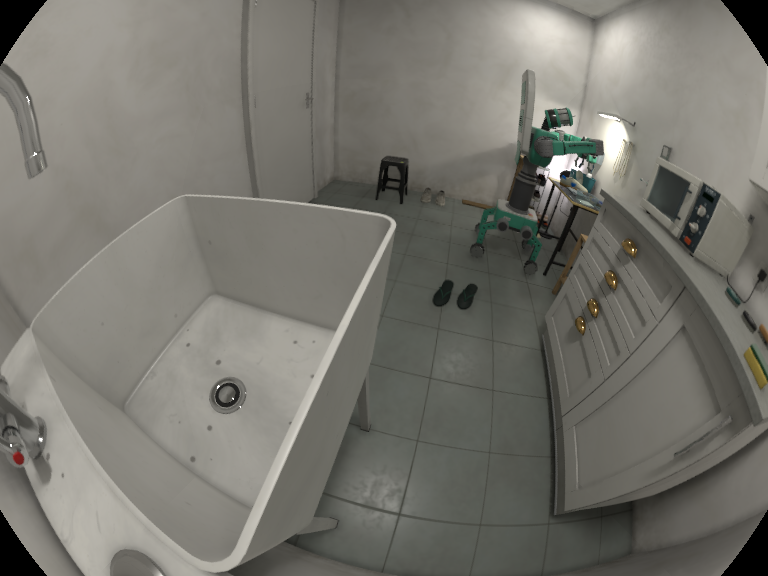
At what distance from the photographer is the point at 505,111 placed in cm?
205.3

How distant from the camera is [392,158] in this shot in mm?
2427

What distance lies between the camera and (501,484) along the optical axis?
2.536 ft

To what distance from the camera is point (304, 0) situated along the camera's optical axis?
45.34 inches

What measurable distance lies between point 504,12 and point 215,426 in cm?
336.8

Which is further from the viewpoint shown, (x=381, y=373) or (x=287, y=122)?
(x=287, y=122)

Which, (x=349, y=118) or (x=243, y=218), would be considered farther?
(x=349, y=118)

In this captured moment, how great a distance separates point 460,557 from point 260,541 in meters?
0.943

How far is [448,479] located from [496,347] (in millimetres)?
731

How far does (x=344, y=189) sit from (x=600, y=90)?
9.349ft

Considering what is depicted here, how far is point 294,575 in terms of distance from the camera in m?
0.306

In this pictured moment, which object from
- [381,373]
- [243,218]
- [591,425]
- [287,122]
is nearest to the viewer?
[243,218]

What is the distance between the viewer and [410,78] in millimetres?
2085

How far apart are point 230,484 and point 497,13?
133.98 inches

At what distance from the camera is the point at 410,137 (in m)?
2.505

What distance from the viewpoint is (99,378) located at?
1.039ft

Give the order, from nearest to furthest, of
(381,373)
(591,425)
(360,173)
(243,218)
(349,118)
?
(243,218) → (591,425) → (381,373) → (349,118) → (360,173)

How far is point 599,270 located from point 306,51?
251.4 cm

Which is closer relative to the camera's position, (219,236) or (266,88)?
(219,236)

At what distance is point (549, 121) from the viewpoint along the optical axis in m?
1.250

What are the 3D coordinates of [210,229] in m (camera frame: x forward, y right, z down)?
(0.542, -0.419, -0.141)

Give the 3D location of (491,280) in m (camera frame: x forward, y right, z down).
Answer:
(1.732, 0.737, -0.051)

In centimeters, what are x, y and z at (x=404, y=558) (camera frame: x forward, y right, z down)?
(56.7, 6.9, 91.2)
